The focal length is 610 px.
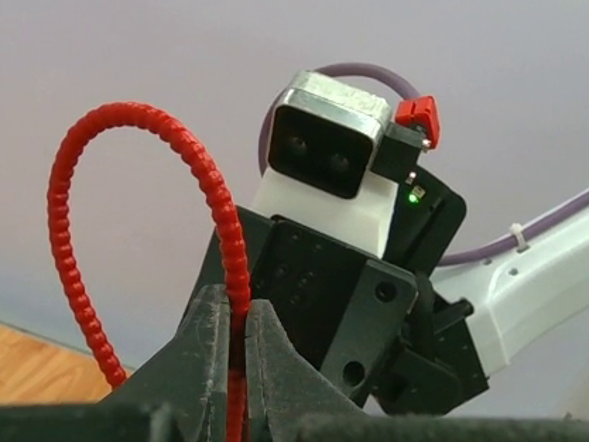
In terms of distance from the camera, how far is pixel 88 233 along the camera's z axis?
790mm

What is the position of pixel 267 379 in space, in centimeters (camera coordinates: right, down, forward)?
(-0.4, 2.4, 9.2)

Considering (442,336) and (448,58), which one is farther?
(448,58)

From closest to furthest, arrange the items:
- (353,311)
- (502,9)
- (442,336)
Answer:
(353,311) → (442,336) → (502,9)

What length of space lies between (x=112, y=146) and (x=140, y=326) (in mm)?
246

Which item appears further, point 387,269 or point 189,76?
point 189,76

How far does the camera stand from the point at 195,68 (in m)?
0.730

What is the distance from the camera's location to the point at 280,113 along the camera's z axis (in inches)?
9.24

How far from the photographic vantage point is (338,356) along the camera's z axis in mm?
224

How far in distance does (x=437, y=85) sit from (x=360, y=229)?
1.649 ft

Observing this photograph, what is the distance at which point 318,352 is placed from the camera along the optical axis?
9.69 inches

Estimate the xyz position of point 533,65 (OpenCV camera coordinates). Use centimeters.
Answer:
(26.3, -17.2, 70.2)

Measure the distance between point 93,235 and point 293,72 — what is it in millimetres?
333

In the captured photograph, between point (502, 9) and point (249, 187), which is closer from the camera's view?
point (502, 9)

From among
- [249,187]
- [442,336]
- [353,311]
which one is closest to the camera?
[353,311]

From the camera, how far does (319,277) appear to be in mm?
247

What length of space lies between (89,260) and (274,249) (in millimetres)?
612

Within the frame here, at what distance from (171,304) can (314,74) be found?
61.0 centimetres

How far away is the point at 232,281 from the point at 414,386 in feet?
0.750

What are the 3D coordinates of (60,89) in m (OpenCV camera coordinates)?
(-0.296, -0.165, 0.747)

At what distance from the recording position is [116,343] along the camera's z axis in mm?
823

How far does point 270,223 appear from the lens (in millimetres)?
239

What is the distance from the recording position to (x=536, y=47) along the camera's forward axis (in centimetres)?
69.7
